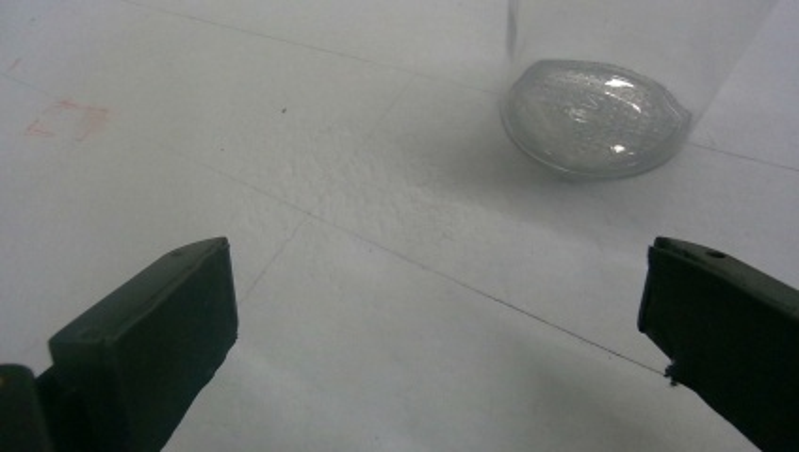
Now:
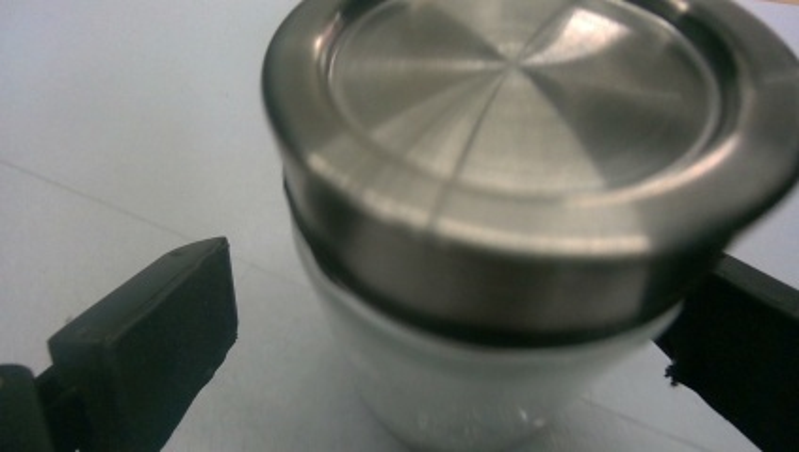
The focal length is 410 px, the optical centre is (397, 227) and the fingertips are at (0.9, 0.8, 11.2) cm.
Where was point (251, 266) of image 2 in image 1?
[415, 74]
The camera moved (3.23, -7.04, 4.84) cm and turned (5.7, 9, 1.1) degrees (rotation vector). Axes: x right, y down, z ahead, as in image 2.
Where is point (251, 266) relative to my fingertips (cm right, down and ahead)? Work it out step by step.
Match in image 1: (415, 74)
Lens distortion: small
With the camera's turn undone = (415, 74) rotated by (-5.7, -9, -1.1) degrees = (348, 119)
Parallax in y = 119 - 266 = -147 px
Pixels from centre = 119 - 227 = -108 px
Depth = (focal length * move down - pixels from centre * move ahead) / parallax = (410 * (-7.04) - (-108) * 4.84) / (-147) = (-2886.4 - (-522.72)) / (-147) = -2363.68 / (-147) = 16.1 cm
Right of the camera = (x - centre x) * depth / focal length = (251 - 397) * 16.1 / 410 = -5.7 cm
Down from the camera = (y - centre y) * depth / focal length = (266 - 227) * 16.1 / 410 = 1.5 cm
From the fingertips = (right, down, depth) - fingertips = (-5.7, 1.5, 16.1) - (0.9, 0.8, 11.2) = (-6.6, 0.7, 4.9) cm
Between the fingers? no
